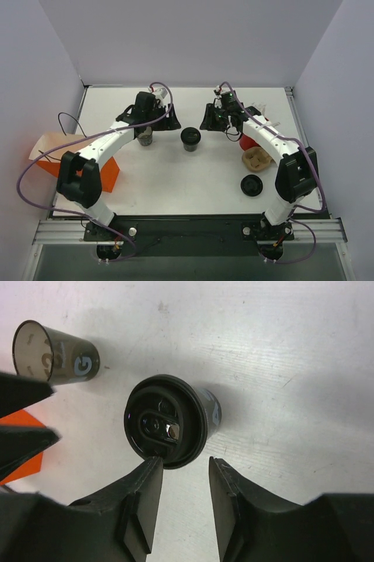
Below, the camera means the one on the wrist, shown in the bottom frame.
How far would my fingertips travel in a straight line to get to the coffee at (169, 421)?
0.055 m

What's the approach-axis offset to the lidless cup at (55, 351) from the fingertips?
0.165 m

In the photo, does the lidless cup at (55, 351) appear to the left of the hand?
yes

